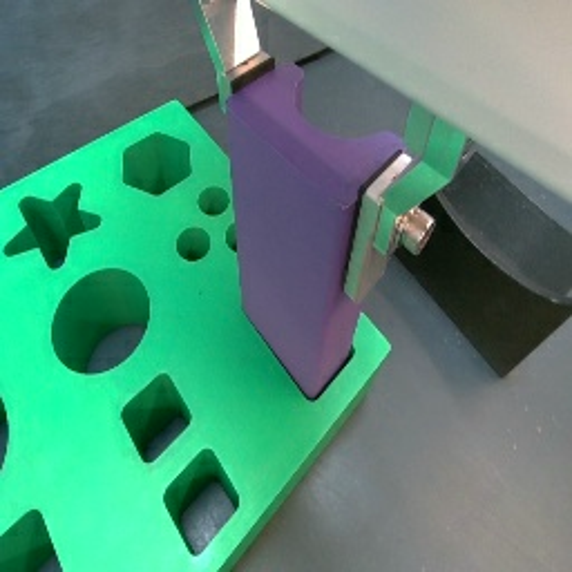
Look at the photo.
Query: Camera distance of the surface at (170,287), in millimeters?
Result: Looking through the camera, the surface at (170,287) is about 214 mm away.
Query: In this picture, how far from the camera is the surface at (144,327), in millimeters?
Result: From where the picture was taken, the surface at (144,327) is about 252 mm away.
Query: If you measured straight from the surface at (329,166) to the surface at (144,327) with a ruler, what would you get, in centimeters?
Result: Straight-line distance, the surface at (329,166) to the surface at (144,327): 18.7 cm.
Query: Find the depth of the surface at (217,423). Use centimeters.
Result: The surface at (217,423) sits 18.0 cm from the camera.
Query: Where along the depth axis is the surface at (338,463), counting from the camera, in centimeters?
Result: The distance from the camera to the surface at (338,463) is 22.5 cm.
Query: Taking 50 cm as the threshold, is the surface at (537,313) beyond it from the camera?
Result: no
